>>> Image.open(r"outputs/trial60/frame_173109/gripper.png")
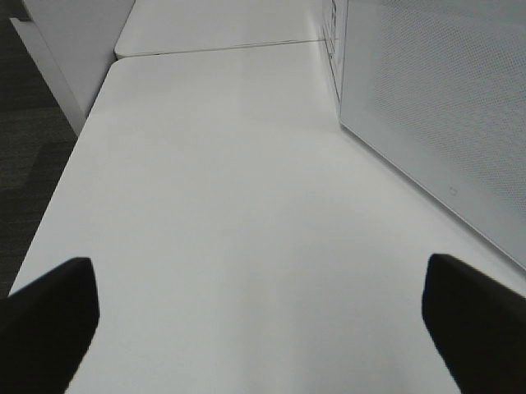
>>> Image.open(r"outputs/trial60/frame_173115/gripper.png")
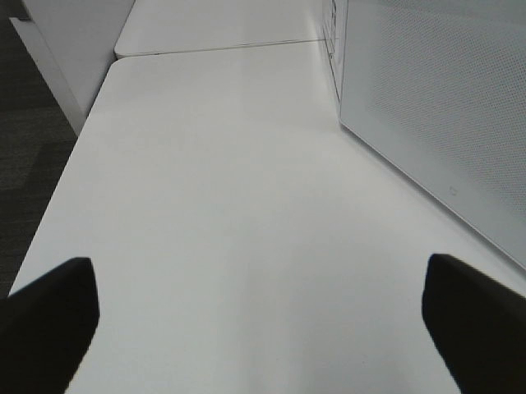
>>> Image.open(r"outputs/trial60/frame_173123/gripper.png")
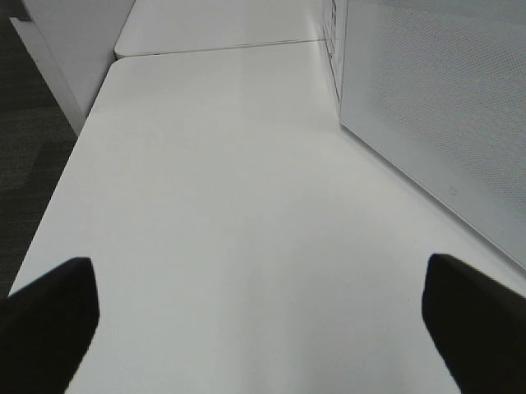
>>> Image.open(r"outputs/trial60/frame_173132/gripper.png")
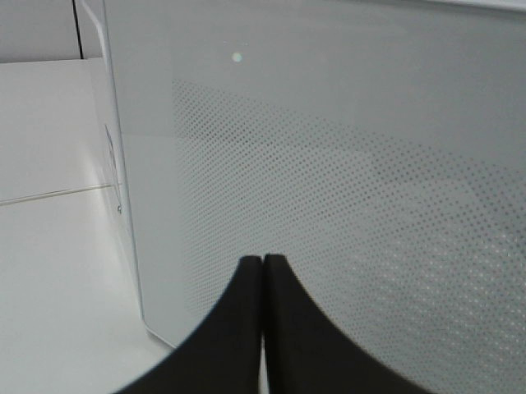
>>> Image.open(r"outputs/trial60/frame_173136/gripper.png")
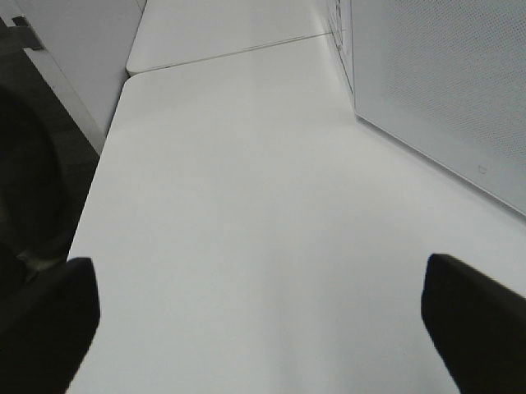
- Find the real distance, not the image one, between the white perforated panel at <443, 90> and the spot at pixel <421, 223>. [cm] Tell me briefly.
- Somewhere around 13.5 centimetres.
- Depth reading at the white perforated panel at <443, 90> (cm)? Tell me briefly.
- Looks like 38.3 centimetres.
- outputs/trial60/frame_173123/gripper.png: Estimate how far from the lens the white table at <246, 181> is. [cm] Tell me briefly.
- Maybe 48.4 centimetres.
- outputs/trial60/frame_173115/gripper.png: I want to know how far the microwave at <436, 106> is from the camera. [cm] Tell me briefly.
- Close to 37.4 centimetres.
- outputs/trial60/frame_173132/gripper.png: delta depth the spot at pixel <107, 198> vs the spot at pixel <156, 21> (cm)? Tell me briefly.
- By about 30.4 centimetres.
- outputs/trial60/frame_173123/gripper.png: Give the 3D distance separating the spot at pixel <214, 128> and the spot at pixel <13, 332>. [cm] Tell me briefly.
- Estimated: 48.6 centimetres.
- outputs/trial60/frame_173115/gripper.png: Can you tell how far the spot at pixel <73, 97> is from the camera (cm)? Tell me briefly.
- It's 58.9 centimetres away.
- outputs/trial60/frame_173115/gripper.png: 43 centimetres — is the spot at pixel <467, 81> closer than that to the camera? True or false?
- True
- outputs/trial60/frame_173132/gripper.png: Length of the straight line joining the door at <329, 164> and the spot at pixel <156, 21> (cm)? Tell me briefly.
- approx 10.5 centimetres
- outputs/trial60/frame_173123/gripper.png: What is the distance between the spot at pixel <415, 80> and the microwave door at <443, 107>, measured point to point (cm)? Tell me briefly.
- About 3.8 centimetres.
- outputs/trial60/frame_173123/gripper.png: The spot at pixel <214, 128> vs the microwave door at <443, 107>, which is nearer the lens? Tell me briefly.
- It's the microwave door at <443, 107>.
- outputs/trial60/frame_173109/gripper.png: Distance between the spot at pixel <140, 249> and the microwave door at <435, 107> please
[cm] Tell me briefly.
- approx 32.6 centimetres
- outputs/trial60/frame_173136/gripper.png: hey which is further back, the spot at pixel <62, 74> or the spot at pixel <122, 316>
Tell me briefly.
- The spot at pixel <62, 74> is farther.
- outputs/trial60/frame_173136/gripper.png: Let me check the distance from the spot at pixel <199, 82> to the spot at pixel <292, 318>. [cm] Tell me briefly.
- My estimate is 45.2 centimetres.
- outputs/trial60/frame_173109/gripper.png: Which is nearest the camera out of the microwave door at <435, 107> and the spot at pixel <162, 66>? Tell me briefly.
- The microwave door at <435, 107> is the nearer one.
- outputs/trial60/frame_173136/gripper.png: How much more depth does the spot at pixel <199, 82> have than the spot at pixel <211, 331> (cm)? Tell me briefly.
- by 30.4 centimetres
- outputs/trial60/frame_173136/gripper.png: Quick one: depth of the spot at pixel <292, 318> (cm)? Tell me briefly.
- 38.2 centimetres, roughly.
